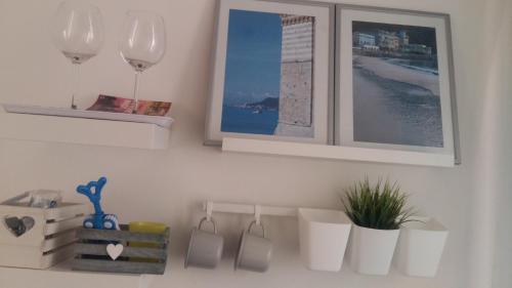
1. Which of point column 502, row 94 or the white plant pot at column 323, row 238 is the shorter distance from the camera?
the white plant pot at column 323, row 238
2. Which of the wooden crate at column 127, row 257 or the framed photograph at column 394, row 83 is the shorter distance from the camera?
the wooden crate
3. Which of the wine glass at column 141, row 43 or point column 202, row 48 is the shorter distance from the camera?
the wine glass at column 141, row 43
